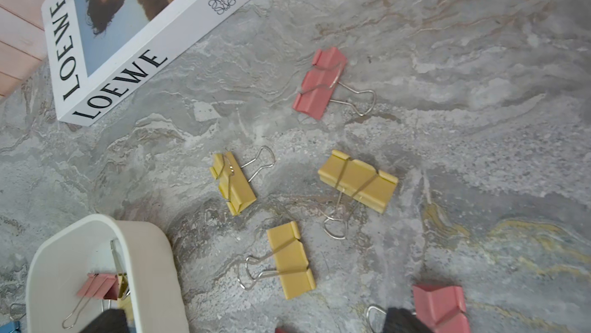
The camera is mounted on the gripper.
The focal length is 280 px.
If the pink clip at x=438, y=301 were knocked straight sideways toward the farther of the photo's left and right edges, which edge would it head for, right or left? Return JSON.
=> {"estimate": "left"}
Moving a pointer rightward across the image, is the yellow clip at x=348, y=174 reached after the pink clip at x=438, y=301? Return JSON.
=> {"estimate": "no"}
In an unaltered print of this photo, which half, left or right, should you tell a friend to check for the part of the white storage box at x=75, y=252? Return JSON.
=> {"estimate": "left"}
